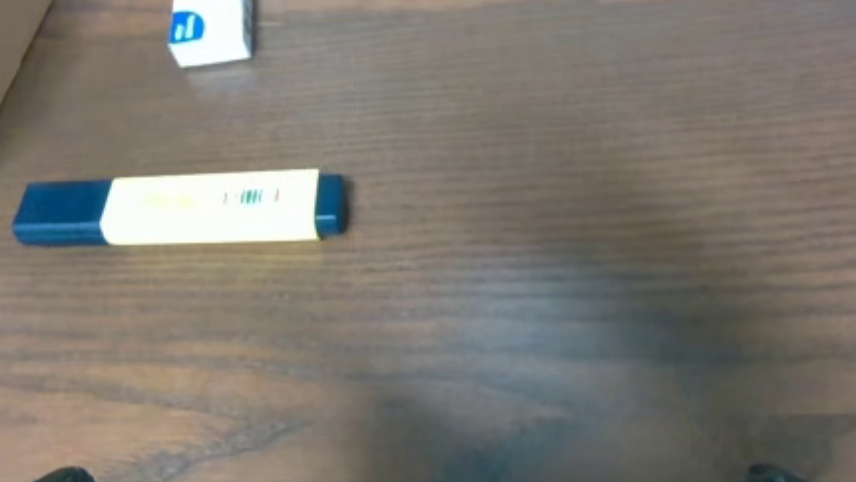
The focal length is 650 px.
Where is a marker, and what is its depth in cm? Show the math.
Pixel: (269, 206)
Edges: (16, 214), (344, 203)
Size in pixels = sqrt((344 - 16)^2 + (214 - 203)^2) = 328 px
Actual size ≈ 11.7 cm
Depth = focal length * actual size / size in pixels = 650 * 11.7 / 328 = 23.2 cm
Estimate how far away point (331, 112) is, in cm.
25.5
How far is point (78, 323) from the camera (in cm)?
21.9
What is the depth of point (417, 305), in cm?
20.9
